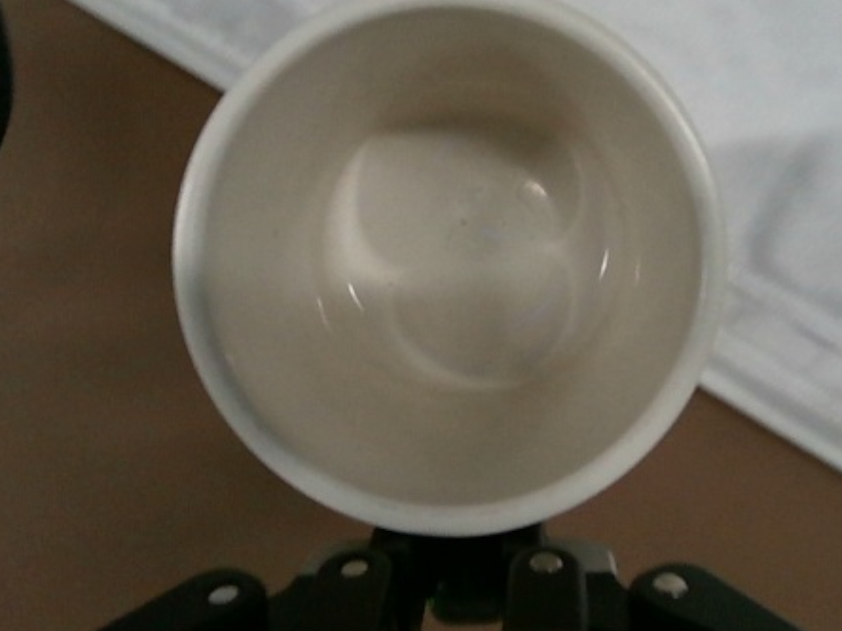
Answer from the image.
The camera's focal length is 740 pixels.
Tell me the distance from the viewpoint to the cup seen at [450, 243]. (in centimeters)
Roughly 16.9 centimeters.
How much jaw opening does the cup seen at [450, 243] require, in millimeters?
Maybe 90 millimeters.
